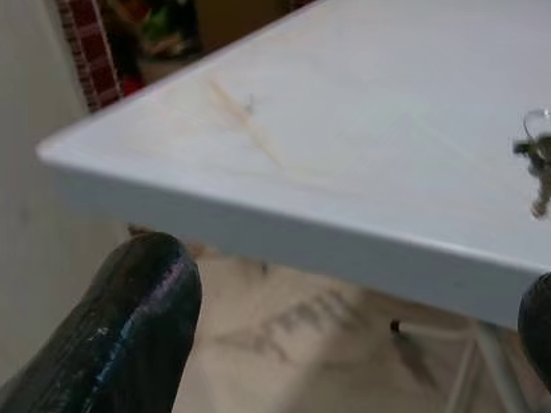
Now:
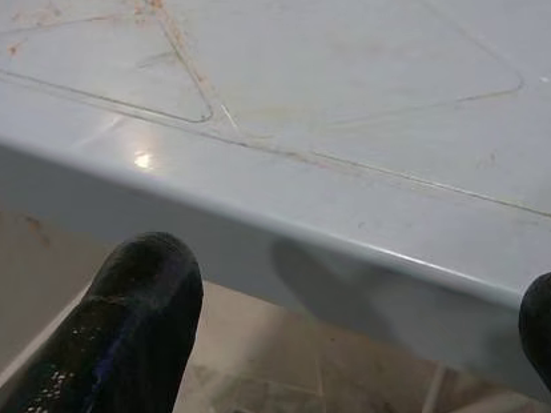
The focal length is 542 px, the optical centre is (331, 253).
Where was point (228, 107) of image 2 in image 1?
[290, 169]
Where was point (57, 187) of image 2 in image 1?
[195, 211]
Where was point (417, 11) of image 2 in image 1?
[399, 120]
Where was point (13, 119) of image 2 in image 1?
[170, 176]
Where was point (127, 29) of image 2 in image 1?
[226, 132]
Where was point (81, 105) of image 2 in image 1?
[207, 169]
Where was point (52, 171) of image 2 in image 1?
[194, 201]
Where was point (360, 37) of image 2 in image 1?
[364, 134]
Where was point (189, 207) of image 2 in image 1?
[273, 214]
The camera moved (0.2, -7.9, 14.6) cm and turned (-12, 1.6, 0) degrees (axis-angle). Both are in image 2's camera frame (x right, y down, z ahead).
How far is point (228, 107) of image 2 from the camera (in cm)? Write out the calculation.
In image 1: (290, 169)
Lens distortion: small
Corrected for the turn = (290, 169) rotated by (12, -1.6, 0) degrees = (272, 47)
Parallax in y = 47 - 107 = -60 px
Pixels from centre = 47 - 253 = -206 px
Depth = (focal length * move down - pixels from centre * move ahead) / parallax = (542 * (-7.9) - (-206) * 14.6) / (-60) = (-4281.8 - (-3007.6)) / (-60) = -1274.2 / (-60) = 21.2 cm
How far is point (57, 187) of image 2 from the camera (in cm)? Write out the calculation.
In image 1: (195, 211)
Lens distortion: small
Corrected for the turn = (195, 211) rotated by (12, -1.6, 0) degrees = (173, 92)
Parallax in x = 173 - 57 = 116 px
Pixels from centre = 173 - 331 = -158 px
Depth = (focal length * move right - pixels from centre * move ahead) / parallax = (542 * 0.2 - (-158) * 14.6) / 116 = (108.4 - (-2306.8)) / 116 = 2415.2 / 116 = 20.8 cm
